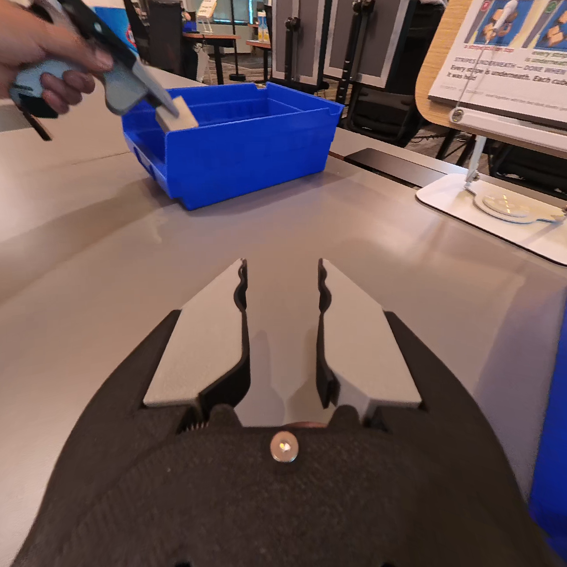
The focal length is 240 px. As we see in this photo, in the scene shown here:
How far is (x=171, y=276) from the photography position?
9.91 inches

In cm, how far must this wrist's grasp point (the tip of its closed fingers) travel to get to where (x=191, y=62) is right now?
503.6

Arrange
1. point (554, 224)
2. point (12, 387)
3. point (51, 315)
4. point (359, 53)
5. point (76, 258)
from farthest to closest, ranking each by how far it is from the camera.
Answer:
point (359, 53) > point (554, 224) > point (76, 258) > point (51, 315) > point (12, 387)

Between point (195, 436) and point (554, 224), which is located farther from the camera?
point (554, 224)

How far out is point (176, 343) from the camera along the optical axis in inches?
3.08

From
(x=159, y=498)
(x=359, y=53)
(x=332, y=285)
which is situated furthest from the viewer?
(x=359, y=53)

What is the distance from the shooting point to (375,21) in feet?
2.06

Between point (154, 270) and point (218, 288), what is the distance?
0.616 ft

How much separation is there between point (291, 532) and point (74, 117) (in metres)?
0.90

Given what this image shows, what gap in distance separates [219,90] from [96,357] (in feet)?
1.58

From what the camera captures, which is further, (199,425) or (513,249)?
(513,249)

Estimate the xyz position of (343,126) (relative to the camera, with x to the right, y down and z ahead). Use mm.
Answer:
(637, -1661, 2522)

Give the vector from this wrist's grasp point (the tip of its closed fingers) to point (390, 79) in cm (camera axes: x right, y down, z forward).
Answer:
(29.9, -55.3, 50.9)

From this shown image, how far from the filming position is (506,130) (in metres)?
0.25

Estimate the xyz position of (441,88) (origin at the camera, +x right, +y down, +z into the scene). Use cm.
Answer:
(19.3, -23.9, 29.2)

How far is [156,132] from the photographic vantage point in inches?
16.13

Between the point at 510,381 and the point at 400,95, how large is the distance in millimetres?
2140

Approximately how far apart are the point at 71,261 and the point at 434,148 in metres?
3.58

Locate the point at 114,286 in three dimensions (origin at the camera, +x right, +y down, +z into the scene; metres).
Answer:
(-0.170, 0.003, 0.240)

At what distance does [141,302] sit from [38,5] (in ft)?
1.02

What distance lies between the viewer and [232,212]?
13.43 inches

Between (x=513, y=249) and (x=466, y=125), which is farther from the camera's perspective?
(x=513, y=249)

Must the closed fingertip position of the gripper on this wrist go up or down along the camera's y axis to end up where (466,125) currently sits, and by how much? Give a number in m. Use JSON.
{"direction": "up", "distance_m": 0.171}

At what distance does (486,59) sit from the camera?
10.20 inches

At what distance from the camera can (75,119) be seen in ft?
1.94

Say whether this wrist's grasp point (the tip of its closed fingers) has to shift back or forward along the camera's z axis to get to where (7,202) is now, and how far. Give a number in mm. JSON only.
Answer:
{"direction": "forward", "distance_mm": 178}

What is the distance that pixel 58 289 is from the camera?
233 millimetres
